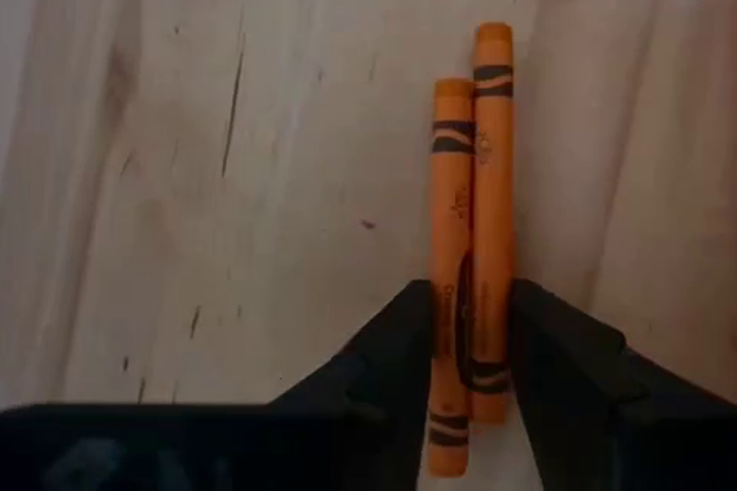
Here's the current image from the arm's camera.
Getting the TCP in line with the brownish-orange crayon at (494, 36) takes 0.002 m to the right and 0.055 m up.
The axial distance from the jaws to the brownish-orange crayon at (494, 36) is 0.006 m.
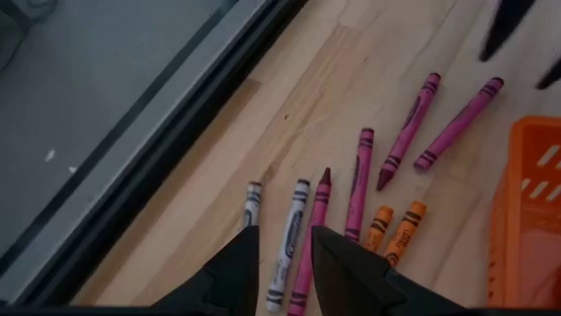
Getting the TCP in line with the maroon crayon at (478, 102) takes 0.124 m to the right and 0.035 m up.
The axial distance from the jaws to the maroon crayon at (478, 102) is 0.110 m.
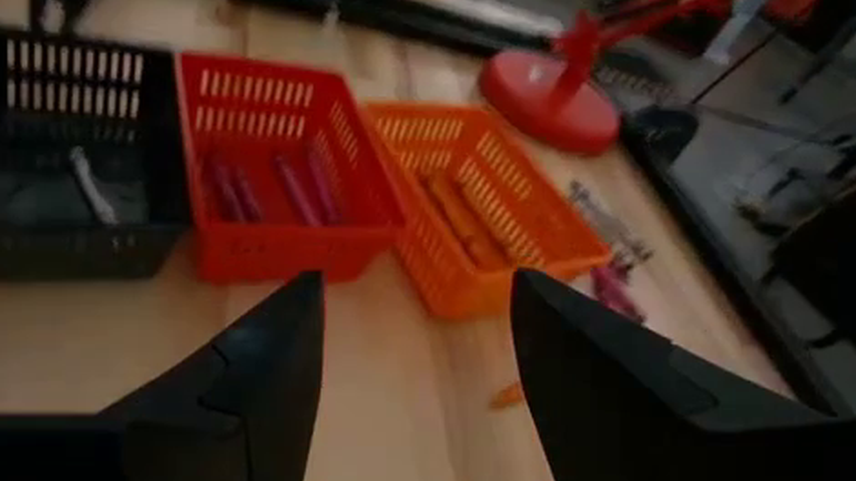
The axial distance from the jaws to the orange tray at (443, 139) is 0.329 m.
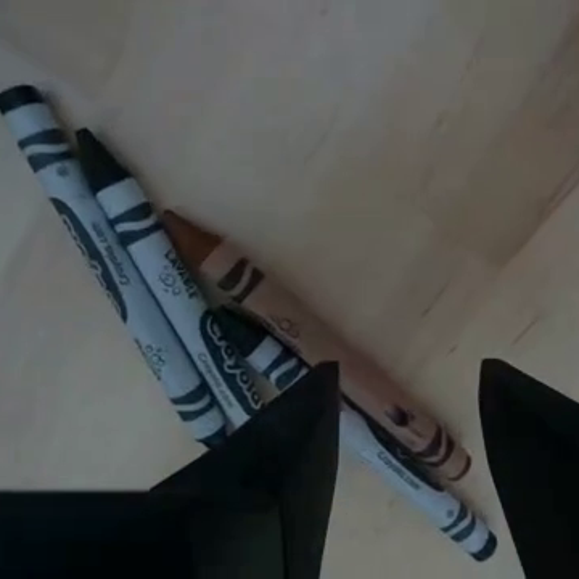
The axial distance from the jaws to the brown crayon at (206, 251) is 0.013 m.
